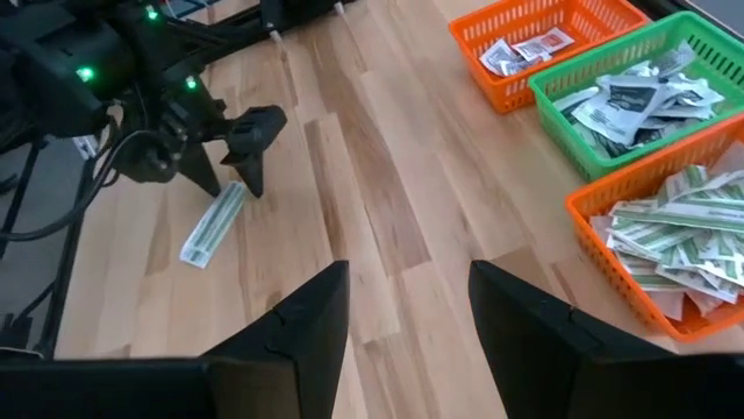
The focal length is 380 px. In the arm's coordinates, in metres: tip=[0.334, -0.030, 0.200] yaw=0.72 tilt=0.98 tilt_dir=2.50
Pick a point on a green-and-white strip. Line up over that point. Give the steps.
Green-and-white strip: pixel (207, 234)
Spot straight below the gripper: (478, 384)
Gap right in the image ≈ -0.270 m
Gap up in the image ≈ 0.159 m
Image right, in the arm's axes = (cos(yaw), sin(yaw)) = (cos(0.72), sin(0.72)) = (0.752, 0.659)
Image up, in the arm's axes = (-sin(yaw), cos(yaw)) = (-0.659, 0.752)
Move = gap right × image right + gap up × image up = -0.270 × (0.752, 0.659) + 0.159 × (-0.659, 0.752) = (-0.308, -0.058) m
New position = tip + move = (0.334, -0.030) + (-0.308, -0.058) = (0.026, -0.088) m
Distance to move = √((-0.308)² + (-0.058)²) = 0.313 m
Already lined up (within 0.02 m)? 0.313 ≥ 0.02, so no
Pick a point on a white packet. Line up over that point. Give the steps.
White packet: pixel (616, 111)
Spot straight below the gripper: (478, 384)
Gap right in the image ≈ 0.141 m
Gap up in the image ≈ 0.189 m
Image right, in the arm's axes = (cos(yaw), sin(yaw)) = (cos(0.72), sin(0.72)) = (0.752, 0.659)
Image up, in the arm's axes = (-sin(yaw), cos(yaw)) = (-0.659, 0.752)
Move = gap right × image right + gap up × image up = 0.141 × (0.752, 0.659) + 0.189 × (-0.659, 0.752) = (-0.019, 0.235) m
New position = tip + move = (0.334, -0.030) + (-0.019, 0.235) = (0.315, 0.205) m
Distance to move = √((-0.019)² + 0.235²) = 0.236 m
Already lined up (within 0.02 m)? 0.236 ≥ 0.02, so no
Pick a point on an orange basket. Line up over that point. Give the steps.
Orange basket: pixel (595, 21)
Spot straight below the gripper: (478, 384)
Gap right in the image ≈ 0.170 m
Gap up in the image ≈ 0.333 m
Image right, in the arm's axes = (cos(yaw), sin(yaw)) = (cos(0.72), sin(0.72)) = (0.752, 0.659)
Image up, in the arm's axes = (-sin(yaw), cos(yaw)) = (-0.659, 0.752)
Move = gap right × image right + gap up × image up = 0.170 × (0.752, 0.659) + 0.333 × (-0.659, 0.752) = (-0.092, 0.362) m
New position = tip + move = (0.334, -0.030) + (-0.092, 0.362) = (0.242, 0.332) m
Distance to move = √((-0.092)² + 0.362²) = 0.374 m
Already lined up (within 0.02 m)? 0.374 ≥ 0.02, so no
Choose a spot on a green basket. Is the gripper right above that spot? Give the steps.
Green basket: pixel (716, 65)
Spot straight below the gripper: (478, 384)
Gap right in the image ≈ 0.230 m
Gap up in the image ≈ 0.228 m
Image right, in the arm's axes = (cos(yaw), sin(yaw)) = (cos(0.72), sin(0.72)) = (0.752, 0.659)
Image up, in the arm's axes = (-sin(yaw), cos(yaw)) = (-0.659, 0.752)
Move = gap right × image right + gap up × image up = 0.230 × (0.752, 0.659) + 0.228 × (-0.659, 0.752) = (0.023, 0.323) m
New position = tip + move = (0.334, -0.030) + (0.023, 0.323) = (0.357, 0.293) m
Distance to move = √(0.023² + 0.323²) = 0.324 m
Lined up (within 0.02 m)? 0.324 ≥ 0.02, so no
